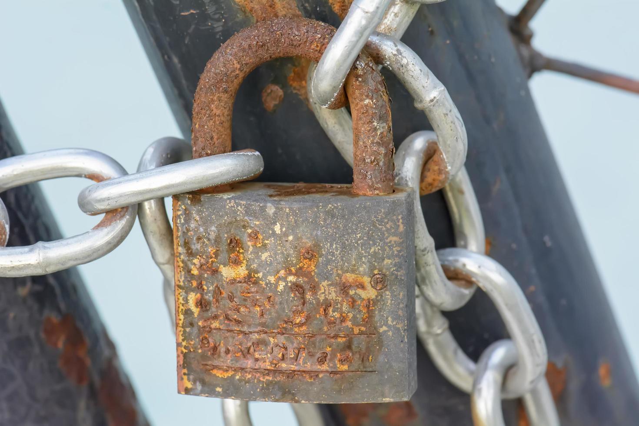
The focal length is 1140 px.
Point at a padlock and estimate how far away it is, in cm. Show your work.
Pixel: (294, 254)
Endpoints: (282, 21), (304, 401)
Size in the image = sqrt((304 - 282)**2 + (401 - 21)**2) = 381 px
True size ~ 8.0 cm
Distance from the camera = focal length * true size / size in the image = 1140 * 8.0 / 381 = 23.9 cm
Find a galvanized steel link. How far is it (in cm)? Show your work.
Pixel: (171, 180)
Endpoints: (78, 202), (262, 160)
Size in the image = sqrt((262 - 78)**2 + (202 - 160)**2) = 189 px
True size ~ 3.8 cm
Distance from the camera = focal length * true size / size in the image = 1140 * 3.8 / 189 = 22.9 cm
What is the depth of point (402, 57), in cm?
22.7
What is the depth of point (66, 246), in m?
0.240
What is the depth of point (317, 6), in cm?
23.4
